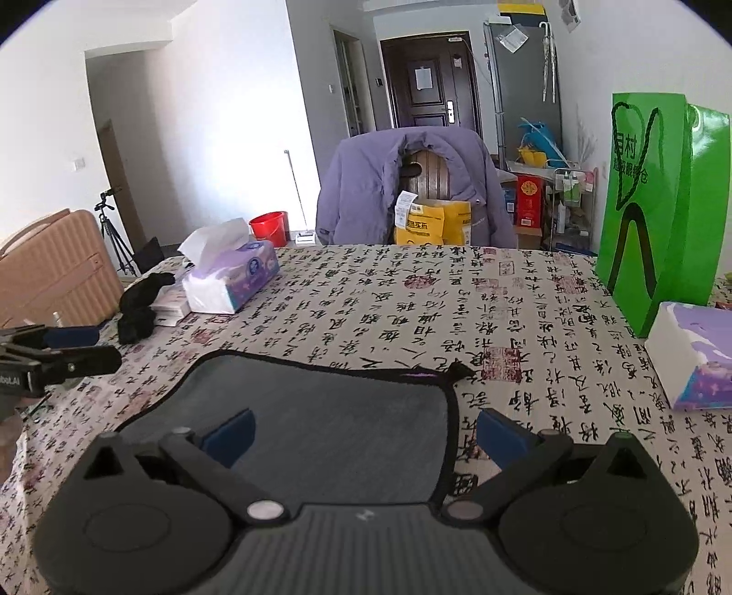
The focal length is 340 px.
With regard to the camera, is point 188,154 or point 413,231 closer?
point 413,231

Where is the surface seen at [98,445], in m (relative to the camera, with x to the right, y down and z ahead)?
(-0.071, 0.030, 0.065)

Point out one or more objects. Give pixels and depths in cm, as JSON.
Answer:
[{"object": "desk", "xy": [411, 311], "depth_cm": 41.5}, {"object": "grey towel", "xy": [329, 412], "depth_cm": 28.8}]

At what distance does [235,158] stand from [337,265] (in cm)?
291.9

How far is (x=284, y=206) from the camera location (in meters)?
2.932

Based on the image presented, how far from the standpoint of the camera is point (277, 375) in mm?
338

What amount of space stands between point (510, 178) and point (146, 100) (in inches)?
150.89

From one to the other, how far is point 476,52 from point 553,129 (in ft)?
7.000

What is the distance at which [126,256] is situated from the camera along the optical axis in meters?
2.099

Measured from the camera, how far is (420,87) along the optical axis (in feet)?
12.152

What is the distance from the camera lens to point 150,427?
268 mm

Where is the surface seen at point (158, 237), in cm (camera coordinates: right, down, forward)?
(-270.9, -120.0, 369.6)

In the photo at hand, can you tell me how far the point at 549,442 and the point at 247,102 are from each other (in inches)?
127.75

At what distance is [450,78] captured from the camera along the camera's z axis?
11.466 feet

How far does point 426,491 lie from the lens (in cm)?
20.2

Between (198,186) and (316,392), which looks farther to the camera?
(198,186)

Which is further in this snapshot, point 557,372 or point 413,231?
point 413,231

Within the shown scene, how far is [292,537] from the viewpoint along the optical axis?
0.048 metres
